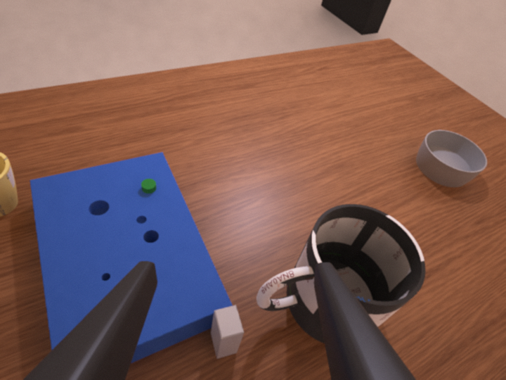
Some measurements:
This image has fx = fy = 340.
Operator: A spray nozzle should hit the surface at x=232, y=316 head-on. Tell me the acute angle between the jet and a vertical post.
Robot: 0°.
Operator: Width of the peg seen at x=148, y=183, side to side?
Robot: 0.014m.
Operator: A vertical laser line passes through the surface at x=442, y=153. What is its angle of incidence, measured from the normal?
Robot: 0°.
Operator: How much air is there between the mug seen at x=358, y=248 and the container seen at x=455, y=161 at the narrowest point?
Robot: 0.195m.
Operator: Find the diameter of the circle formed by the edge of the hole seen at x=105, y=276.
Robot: 0.007m.
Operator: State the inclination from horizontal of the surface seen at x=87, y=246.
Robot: 0°.
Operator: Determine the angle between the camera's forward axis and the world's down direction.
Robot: 42°.
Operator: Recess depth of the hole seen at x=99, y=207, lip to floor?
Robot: 0.012m.
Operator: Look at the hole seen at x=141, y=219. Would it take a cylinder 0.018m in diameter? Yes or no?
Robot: No.
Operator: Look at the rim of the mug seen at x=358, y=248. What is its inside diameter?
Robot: 0.082m.
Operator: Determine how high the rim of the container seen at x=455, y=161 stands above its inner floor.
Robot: 0.026m.
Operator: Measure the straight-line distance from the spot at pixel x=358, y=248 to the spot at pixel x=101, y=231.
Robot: 0.236m.
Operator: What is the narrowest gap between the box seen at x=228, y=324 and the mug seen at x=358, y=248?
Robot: 0.018m.
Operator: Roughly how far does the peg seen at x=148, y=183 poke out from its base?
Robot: 0.007m.
